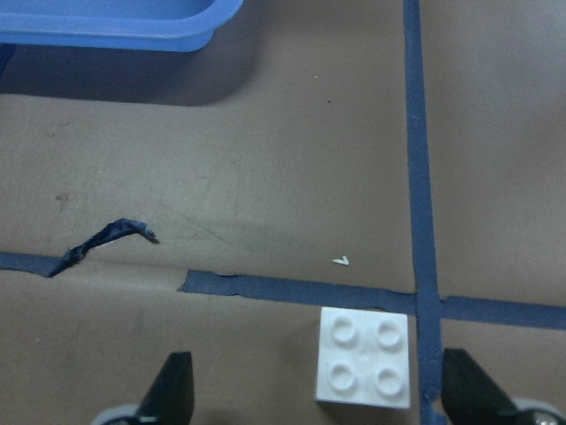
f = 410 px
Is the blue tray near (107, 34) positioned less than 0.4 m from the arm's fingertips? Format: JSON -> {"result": true}
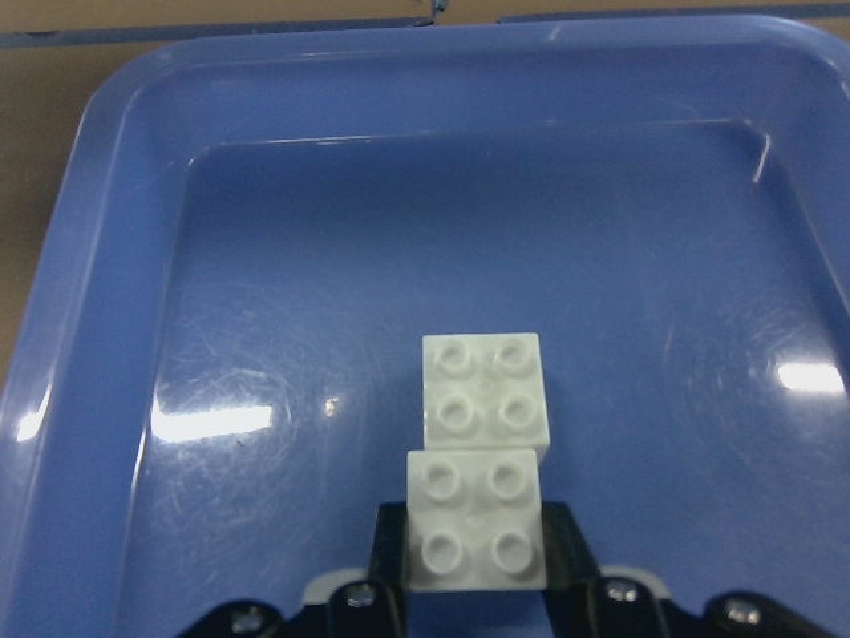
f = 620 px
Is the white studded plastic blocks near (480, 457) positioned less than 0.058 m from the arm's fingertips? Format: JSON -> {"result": true}
